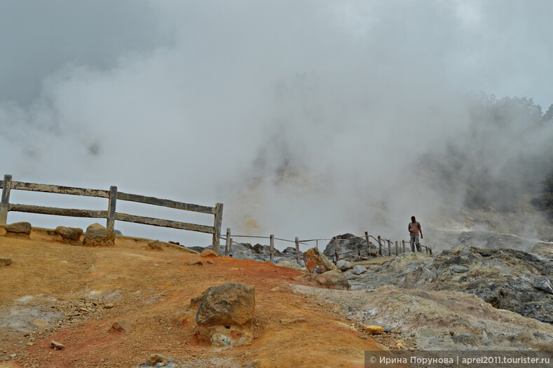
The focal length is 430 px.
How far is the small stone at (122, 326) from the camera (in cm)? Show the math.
Edges: (111, 325), (131, 327)
Real size ≈ 26.9 cm
Apparent size = √((131 − 111)² + (327 − 325)²) = 20 px
Depth = focal length × real size ÷ apparent size = 430 × 26.9 ÷ 20 = 578.4 cm
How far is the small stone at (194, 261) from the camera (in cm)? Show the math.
Edges: (187, 262), (203, 263)
Real size ≈ 36.4 cm
Apparent size = √((203 − 187)² + (263 − 262)²) = 16 px
Depth = focal length × real size ÷ apparent size = 430 × 36.4 ÷ 16 = 978.2 cm
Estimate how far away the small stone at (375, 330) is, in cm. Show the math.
Edges: (364, 329), (383, 329)
Real size ≈ 25.0 cm
Apparent size = 383 − 364 = 19 px
Depth = focal length × real size ÷ apparent size = 430 × 25.0 ÷ 19 = 565.8 cm
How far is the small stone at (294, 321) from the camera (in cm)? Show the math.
Edges: (279, 322), (306, 320)
Real size ≈ 35.3 cm
Apparent size = √((306 − 279)² + (322 − 320)²) = 27 px
Depth = focal length × real size ÷ apparent size = 430 × 35.3 ÷ 27 = 562.2 cm
